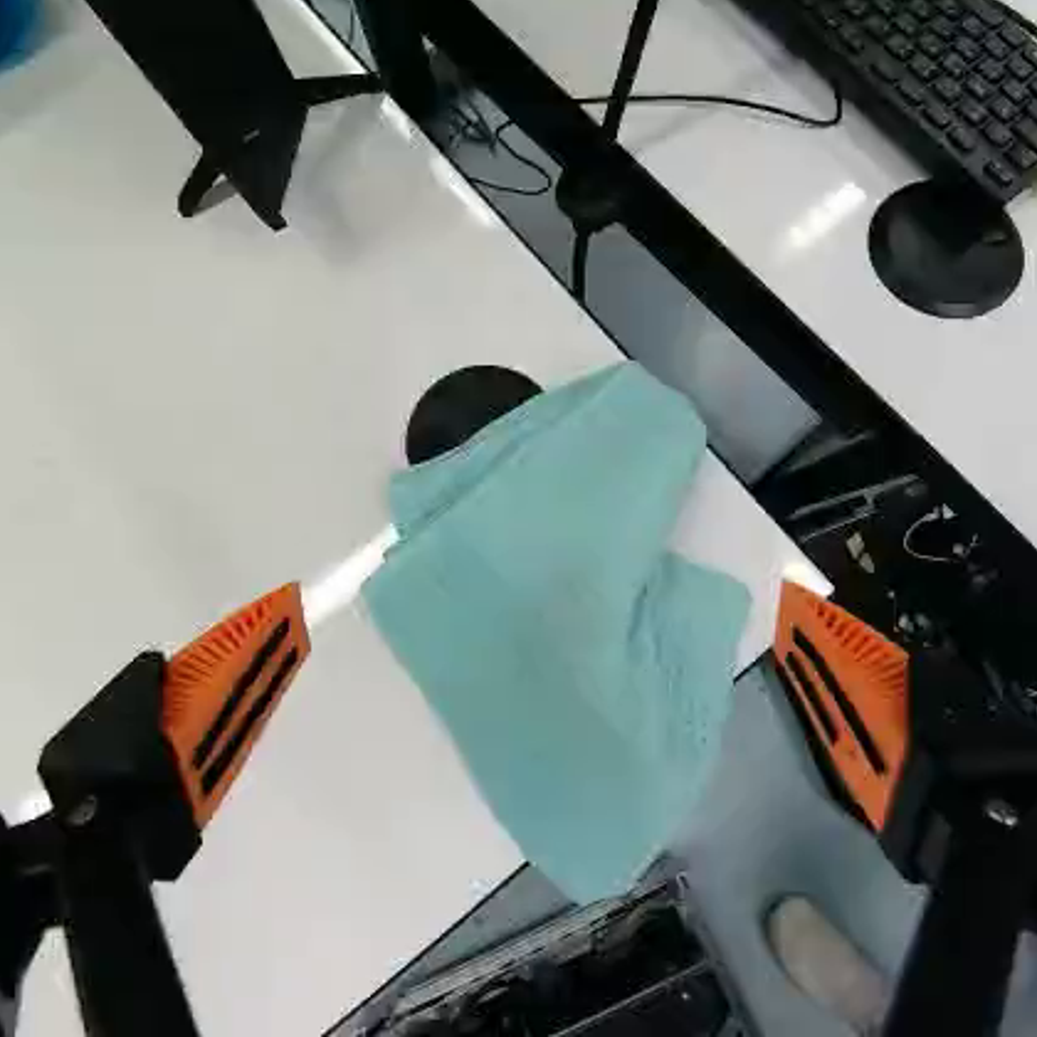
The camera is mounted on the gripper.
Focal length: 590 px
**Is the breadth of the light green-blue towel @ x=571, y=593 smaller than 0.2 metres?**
Yes.

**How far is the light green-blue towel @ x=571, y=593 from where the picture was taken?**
Roughly 28.7 centimetres from the viewpoint.

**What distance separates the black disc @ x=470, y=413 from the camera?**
Maybe 34.2 centimetres.

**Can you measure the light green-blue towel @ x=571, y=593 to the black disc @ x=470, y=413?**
It comes to 12.1 centimetres.

